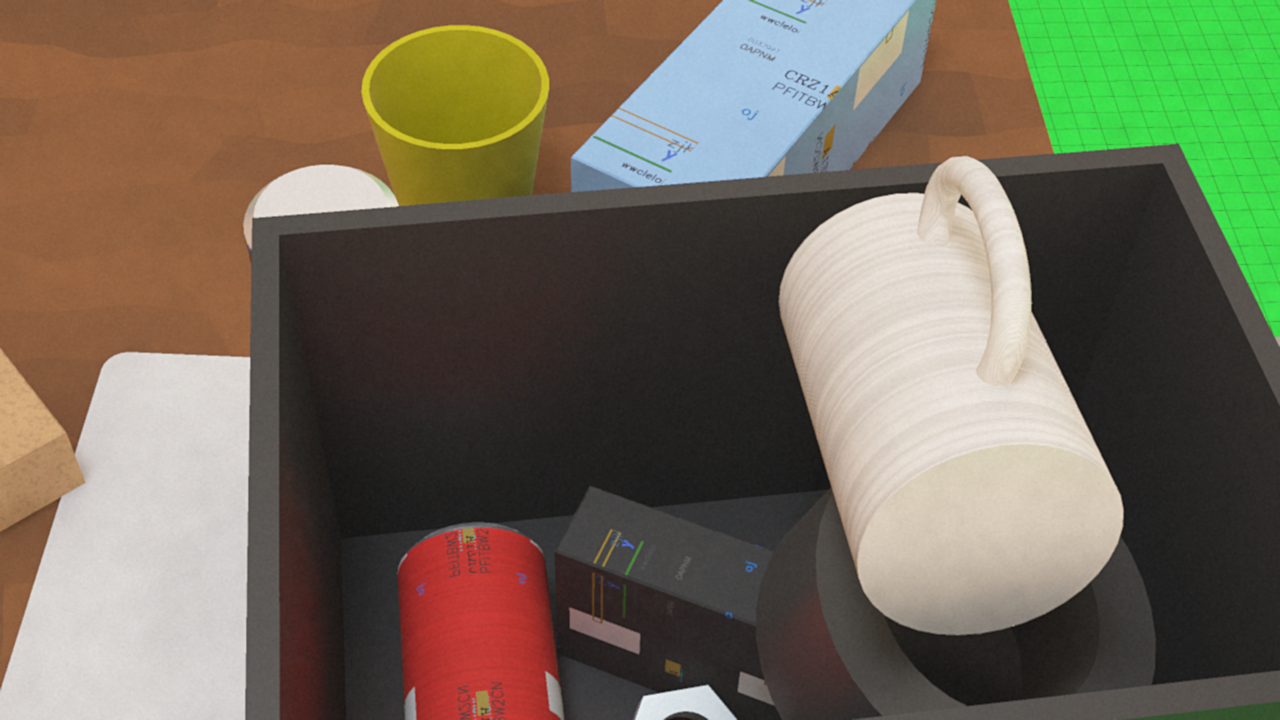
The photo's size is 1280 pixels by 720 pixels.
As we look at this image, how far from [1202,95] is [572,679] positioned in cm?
160.4

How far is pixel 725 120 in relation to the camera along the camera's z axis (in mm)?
706

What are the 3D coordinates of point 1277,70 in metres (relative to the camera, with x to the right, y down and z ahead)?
(0.766, -0.348, 2.024)

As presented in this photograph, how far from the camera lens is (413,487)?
627 mm

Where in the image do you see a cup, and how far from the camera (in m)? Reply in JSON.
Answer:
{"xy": [457, 107], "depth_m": 0.747}

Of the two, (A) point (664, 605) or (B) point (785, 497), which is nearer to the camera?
(A) point (664, 605)

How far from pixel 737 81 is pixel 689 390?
17.7 centimetres

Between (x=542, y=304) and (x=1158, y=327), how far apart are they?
0.206m

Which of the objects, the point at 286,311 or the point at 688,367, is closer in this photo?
the point at 286,311

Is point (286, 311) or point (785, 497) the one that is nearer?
point (286, 311)

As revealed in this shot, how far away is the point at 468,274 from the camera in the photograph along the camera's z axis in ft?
1.780

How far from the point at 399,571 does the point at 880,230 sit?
21.7cm

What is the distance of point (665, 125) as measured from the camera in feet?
2.306

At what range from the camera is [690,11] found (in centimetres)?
86.1

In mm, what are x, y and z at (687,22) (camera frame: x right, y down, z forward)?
(24, -171, 855)

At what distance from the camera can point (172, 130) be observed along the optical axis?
796mm

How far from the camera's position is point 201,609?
628mm

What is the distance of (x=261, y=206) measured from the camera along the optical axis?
1.888 feet
